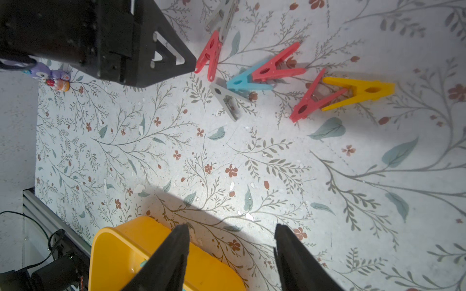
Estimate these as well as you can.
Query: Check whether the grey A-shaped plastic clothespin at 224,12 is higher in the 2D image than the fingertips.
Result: Yes.
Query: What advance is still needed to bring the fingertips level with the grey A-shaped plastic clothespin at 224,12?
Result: 19.3 centimetres or so.
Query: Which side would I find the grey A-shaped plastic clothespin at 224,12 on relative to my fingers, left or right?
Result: Left, as far as I can tell.
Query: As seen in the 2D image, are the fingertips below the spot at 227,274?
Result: No.
